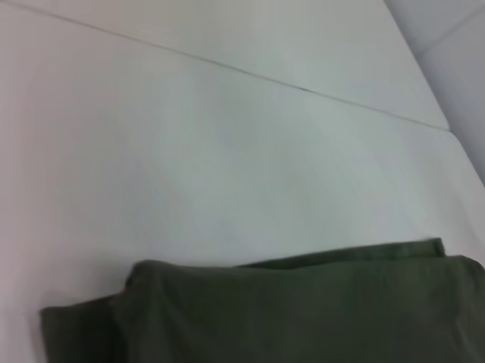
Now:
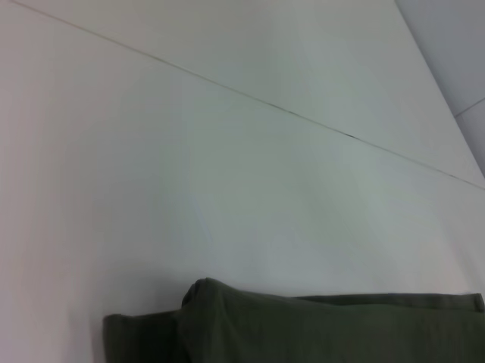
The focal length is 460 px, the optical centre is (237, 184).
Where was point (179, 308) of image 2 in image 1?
[121, 291]
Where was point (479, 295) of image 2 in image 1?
[439, 239]
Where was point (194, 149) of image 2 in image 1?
[132, 123]
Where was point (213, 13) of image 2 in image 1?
out of view
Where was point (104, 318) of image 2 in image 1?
[40, 311]
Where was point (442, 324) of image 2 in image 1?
[400, 272]
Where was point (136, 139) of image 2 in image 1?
[65, 120]
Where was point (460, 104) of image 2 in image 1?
[424, 45]
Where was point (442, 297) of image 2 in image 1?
[401, 246]
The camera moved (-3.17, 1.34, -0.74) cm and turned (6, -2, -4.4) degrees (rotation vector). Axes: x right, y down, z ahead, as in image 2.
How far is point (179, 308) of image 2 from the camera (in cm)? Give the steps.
Match in image 1: (121, 291)
Lens distortion: small
Corrected for the turn = (121, 291) rotated by (-6, 2, 4.4) degrees = (125, 333)
Disparity in x = 125 − 179 = -54 px
Pixels from centre = 125 − 237 = -112 px
Depth = (focal length × move right − pixels from centre × move ahead) ÷ disparity = (460 × (-3.17) − (-112) × (-0.74)) ÷ (-54) = (-1458.2 − 82.88) ÷ (-54) = -1541.08 ÷ (-54) = 28.5 cm
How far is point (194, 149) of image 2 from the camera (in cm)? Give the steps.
Match in image 1: (132, 123)
Lens distortion: small
Corrected for the turn = (132, 123) rotated by (-6, 2, 4.4) degrees = (153, 165)
Disparity in x = 153 − 194 = -41 px
Pixels from centre = 153 − 237 = -84 px
Depth = (focal length × move right − pixels from centre × move ahead) ÷ disparity = (460 × (-3.17) − (-84) × (-0.74)) ÷ (-41) = (-1458.2 − 62.16) ÷ (-41) = -1520.36 ÷ (-41) = 37.1 cm
